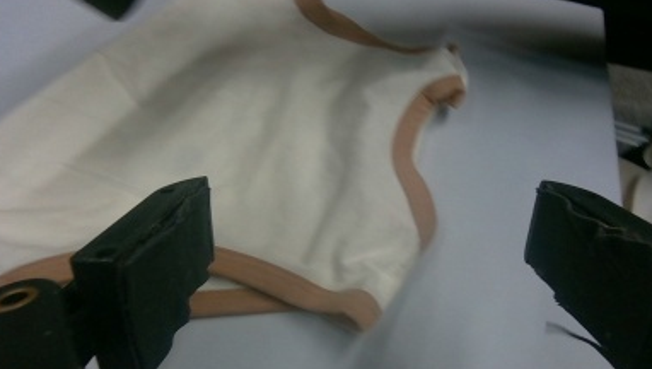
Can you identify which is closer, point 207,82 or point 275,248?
point 275,248

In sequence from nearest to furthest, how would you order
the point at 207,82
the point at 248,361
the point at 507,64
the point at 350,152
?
1. the point at 248,361
2. the point at 350,152
3. the point at 207,82
4. the point at 507,64

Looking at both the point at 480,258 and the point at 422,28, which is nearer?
the point at 480,258

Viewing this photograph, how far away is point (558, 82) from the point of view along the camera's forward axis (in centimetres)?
25.5

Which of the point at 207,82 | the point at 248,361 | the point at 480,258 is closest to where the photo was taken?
the point at 248,361

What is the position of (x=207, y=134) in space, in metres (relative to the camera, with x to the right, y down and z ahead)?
(-0.067, -0.029, 0.213)

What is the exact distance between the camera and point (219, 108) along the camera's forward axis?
22.6cm

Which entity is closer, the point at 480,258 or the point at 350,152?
the point at 480,258

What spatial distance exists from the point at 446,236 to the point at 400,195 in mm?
31

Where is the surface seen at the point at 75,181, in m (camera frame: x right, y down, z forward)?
(-0.126, -0.001, 0.189)

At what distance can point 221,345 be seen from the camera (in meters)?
0.14

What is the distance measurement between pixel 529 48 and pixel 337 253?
235mm

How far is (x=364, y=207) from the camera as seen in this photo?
18.3 cm

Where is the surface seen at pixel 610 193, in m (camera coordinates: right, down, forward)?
(0.152, 0.005, 0.192)

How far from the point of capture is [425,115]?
0.22 metres

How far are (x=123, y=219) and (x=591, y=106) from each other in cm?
27.9

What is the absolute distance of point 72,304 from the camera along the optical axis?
2.50 inches

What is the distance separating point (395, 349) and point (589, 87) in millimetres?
234

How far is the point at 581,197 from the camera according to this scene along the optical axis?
80mm

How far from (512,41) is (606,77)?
71mm

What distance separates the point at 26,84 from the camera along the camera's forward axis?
0.773 ft

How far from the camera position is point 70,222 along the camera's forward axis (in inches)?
6.87
